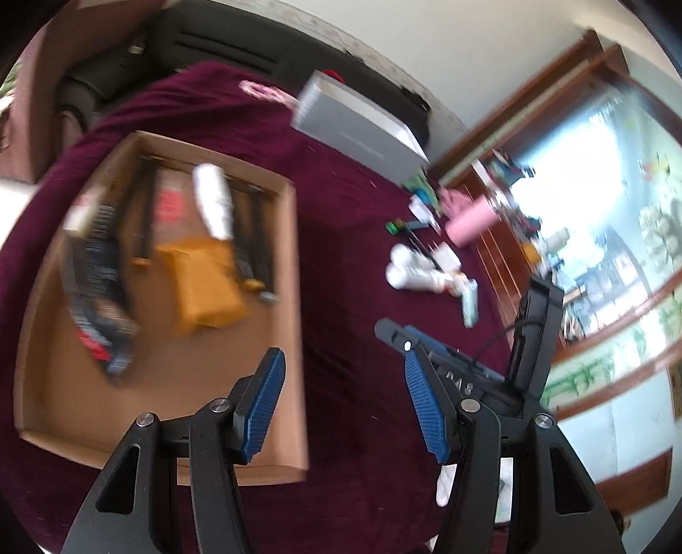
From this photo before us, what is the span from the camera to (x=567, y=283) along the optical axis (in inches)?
35.24

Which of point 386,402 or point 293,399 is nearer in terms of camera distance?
point 293,399

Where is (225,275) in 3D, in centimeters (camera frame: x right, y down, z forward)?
(-9.1, -0.2, 19.6)

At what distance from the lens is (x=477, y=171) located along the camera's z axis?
133.6 cm

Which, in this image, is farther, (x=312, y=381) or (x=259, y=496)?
(x=312, y=381)

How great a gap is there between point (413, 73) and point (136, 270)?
183.6cm

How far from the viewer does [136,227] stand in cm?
18.4

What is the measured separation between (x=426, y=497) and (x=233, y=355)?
0.872 ft

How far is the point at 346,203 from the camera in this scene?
16.32 inches

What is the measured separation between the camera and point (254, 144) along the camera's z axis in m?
0.352

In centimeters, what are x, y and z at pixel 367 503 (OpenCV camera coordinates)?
(2.4, 21.1, 18.1)

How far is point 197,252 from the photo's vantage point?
0.620ft

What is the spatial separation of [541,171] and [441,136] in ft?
2.681

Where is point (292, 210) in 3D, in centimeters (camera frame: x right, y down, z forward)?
(-5.3, -7.3, 28.0)

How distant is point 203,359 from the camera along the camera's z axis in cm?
17.5

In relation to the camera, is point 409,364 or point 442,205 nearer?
point 409,364

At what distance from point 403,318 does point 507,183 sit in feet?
4.368

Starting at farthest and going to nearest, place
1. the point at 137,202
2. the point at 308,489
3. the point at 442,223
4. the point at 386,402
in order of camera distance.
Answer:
the point at 442,223 → the point at 386,402 → the point at 137,202 → the point at 308,489

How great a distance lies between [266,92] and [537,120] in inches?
61.29

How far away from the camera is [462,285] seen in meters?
0.456

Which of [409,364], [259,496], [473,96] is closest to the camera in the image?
[409,364]

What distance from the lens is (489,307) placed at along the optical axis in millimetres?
577

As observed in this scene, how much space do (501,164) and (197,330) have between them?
1.512 metres
